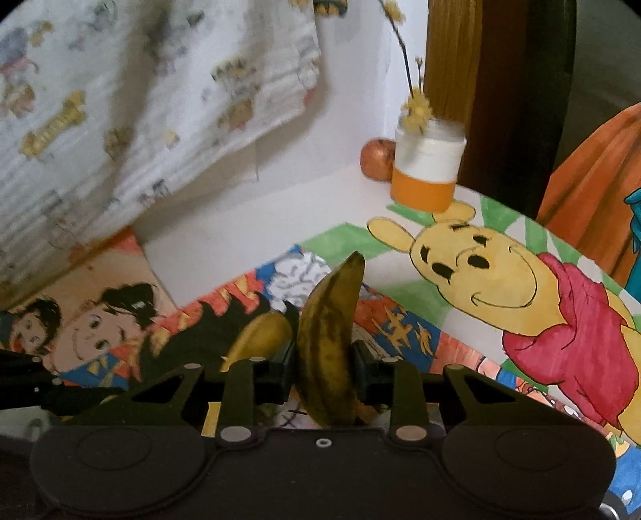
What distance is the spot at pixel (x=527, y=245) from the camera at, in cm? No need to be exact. 28 centimetres
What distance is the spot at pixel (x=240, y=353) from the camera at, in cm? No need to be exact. 16 centimetres
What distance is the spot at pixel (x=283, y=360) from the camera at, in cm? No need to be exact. 11 centimetres
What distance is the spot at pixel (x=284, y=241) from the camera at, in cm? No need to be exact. 29 centimetres
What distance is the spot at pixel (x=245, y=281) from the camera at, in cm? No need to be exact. 24 centimetres
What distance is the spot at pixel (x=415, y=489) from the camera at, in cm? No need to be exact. 4 centimetres
